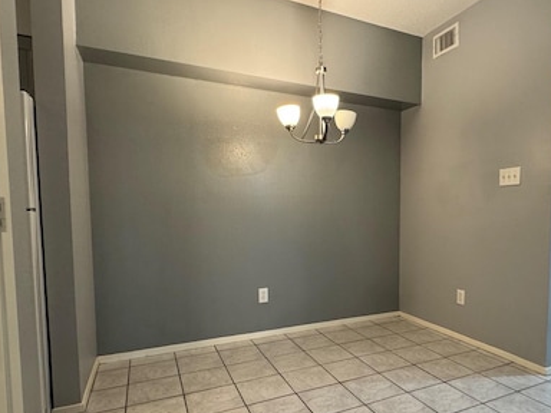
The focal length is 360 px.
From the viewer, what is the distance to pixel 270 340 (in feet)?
10.6

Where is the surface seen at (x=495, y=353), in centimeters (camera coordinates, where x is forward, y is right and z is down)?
(252, 179, 119)

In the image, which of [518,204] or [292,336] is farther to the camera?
[292,336]

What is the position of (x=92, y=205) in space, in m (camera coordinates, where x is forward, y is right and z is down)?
(2.95, -1.32, 0.02)

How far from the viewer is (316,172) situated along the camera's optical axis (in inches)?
138

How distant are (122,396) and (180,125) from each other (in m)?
2.04

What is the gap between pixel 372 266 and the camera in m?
3.67

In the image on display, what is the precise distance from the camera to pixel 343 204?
3.59 meters

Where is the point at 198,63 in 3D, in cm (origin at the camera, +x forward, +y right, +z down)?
(291, -52, -104)

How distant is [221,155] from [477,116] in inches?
86.2

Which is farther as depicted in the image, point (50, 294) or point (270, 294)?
point (270, 294)

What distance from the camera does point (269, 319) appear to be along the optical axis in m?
3.34

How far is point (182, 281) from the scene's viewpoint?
10.3ft

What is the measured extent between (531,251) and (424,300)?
1.31m

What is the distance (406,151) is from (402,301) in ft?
5.45

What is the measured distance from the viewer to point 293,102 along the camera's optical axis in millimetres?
3438

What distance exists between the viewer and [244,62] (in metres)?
3.01

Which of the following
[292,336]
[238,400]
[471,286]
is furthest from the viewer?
[292,336]

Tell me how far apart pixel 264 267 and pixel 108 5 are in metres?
2.23

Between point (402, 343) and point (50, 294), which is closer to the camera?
point (50, 294)

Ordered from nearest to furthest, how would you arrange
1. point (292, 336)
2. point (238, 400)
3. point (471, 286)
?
point (238, 400) < point (471, 286) < point (292, 336)

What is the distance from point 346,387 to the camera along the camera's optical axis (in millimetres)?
2237

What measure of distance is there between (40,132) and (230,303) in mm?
1830
